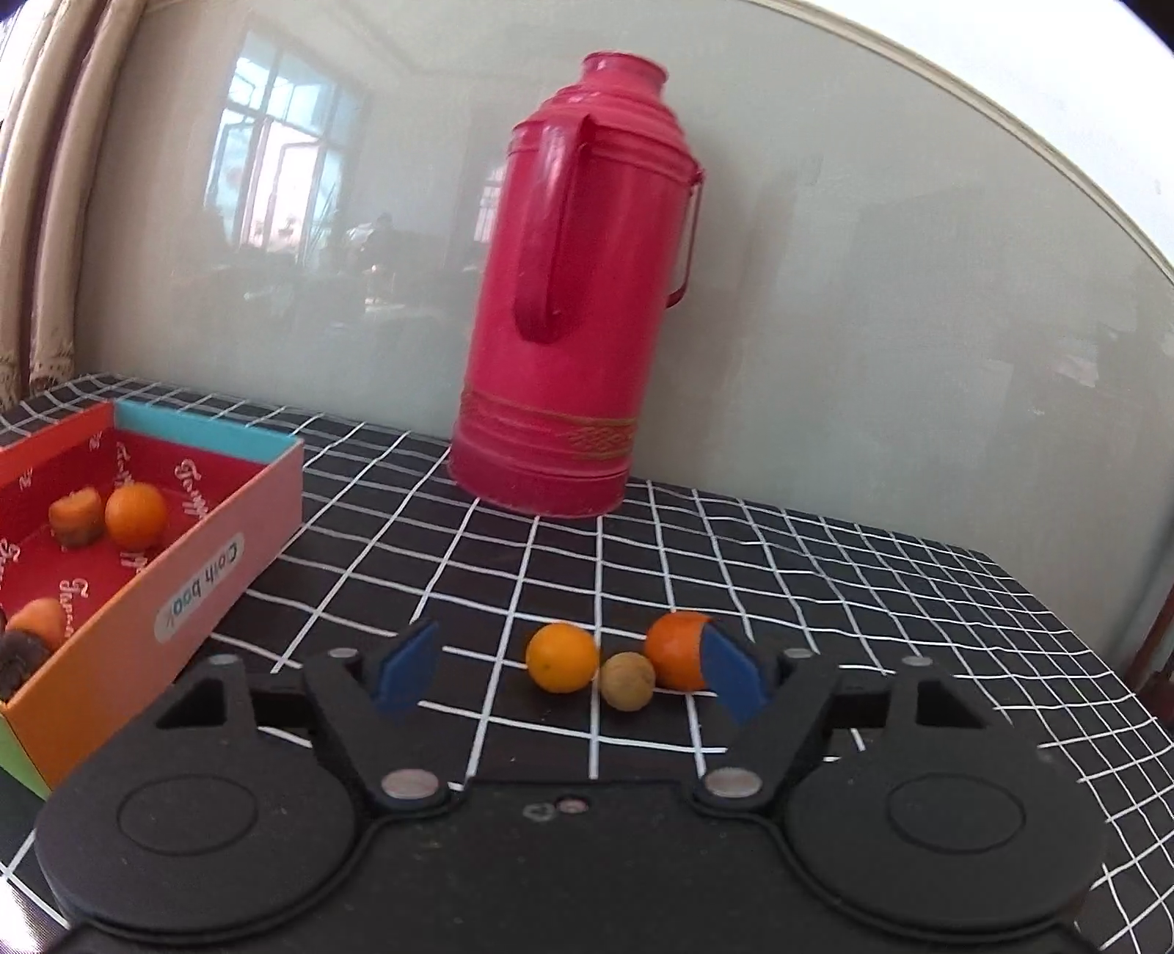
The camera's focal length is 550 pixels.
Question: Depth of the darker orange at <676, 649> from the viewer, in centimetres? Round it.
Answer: 24 cm

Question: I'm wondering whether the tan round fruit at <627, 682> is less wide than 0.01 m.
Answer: No

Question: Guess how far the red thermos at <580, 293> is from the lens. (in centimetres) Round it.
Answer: 34 cm

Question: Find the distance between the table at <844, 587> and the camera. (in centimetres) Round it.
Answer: 38 cm

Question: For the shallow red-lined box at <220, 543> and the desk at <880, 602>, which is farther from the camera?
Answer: The desk

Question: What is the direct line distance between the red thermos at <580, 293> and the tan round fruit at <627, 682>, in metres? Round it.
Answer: 0.24 m

